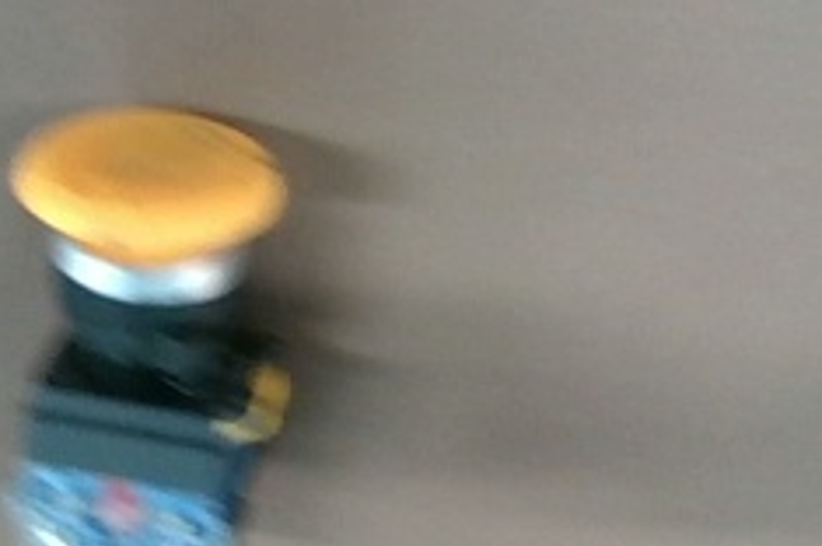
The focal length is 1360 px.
Tell me how long the yellow button is, end to end.
=> 41 mm.
What's the distance to the yellow button from the camera position?
=> 200 mm.
